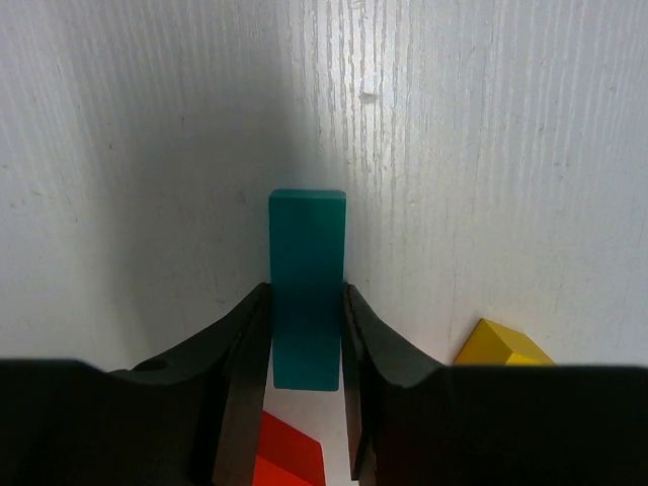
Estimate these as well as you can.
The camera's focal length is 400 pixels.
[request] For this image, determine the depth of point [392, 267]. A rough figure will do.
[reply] 152 mm
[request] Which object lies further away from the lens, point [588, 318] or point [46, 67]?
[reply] point [588, 318]
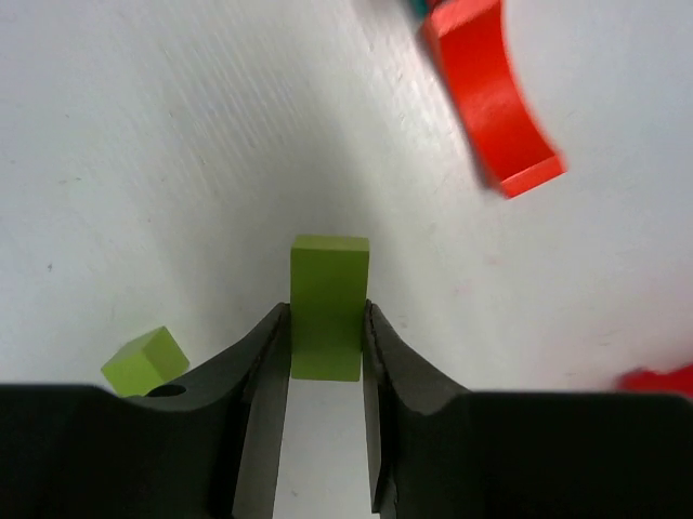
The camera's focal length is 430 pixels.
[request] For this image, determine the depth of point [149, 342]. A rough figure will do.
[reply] 207 mm
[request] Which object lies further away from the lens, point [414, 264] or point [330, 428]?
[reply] point [330, 428]
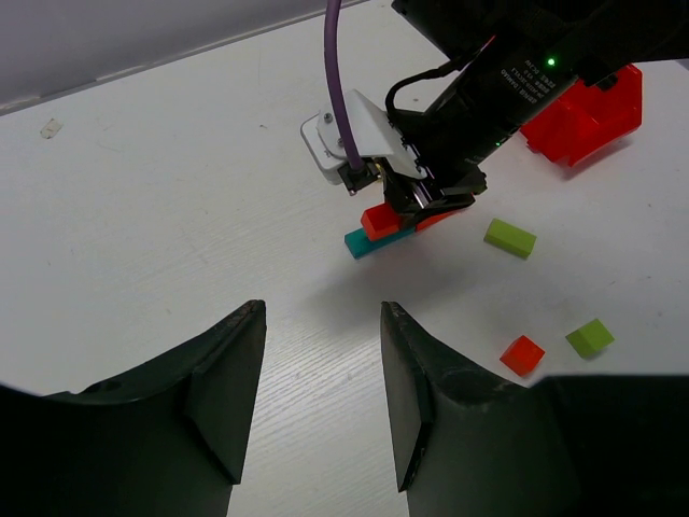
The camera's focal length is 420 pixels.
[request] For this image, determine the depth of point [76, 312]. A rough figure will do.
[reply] 422 mm
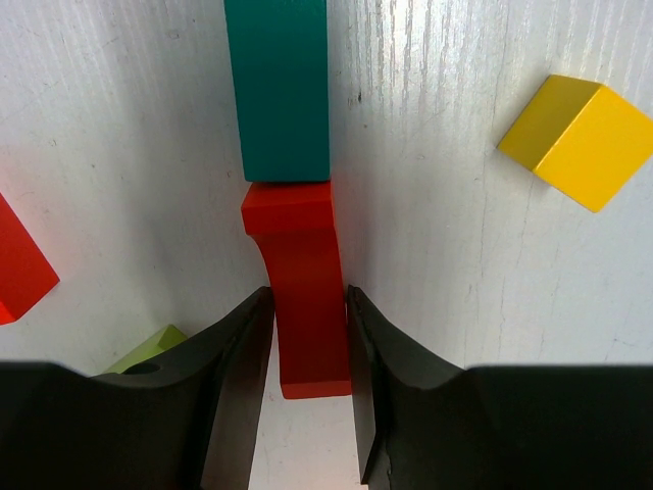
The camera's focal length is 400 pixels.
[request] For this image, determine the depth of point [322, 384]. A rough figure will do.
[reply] 142 mm
